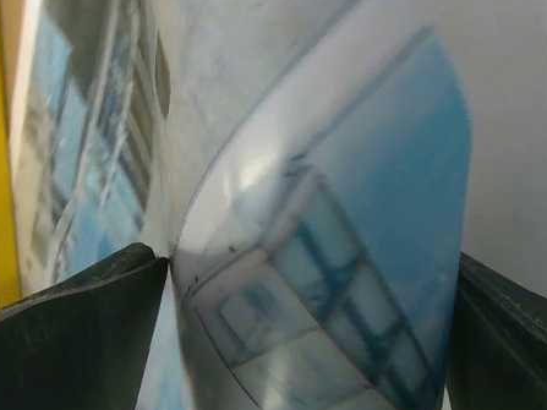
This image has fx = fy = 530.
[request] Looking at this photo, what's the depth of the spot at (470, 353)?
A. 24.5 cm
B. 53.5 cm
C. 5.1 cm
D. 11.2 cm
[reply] D. 11.2 cm
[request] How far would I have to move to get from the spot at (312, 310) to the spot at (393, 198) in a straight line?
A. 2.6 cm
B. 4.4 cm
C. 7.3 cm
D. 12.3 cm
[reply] A. 2.6 cm
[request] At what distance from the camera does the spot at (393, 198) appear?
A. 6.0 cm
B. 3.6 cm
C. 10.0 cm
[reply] C. 10.0 cm
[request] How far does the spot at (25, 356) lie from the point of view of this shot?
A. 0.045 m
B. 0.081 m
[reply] B. 0.081 m
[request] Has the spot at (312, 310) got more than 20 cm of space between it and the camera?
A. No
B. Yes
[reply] A. No
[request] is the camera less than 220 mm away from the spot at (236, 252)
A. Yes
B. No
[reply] A. Yes
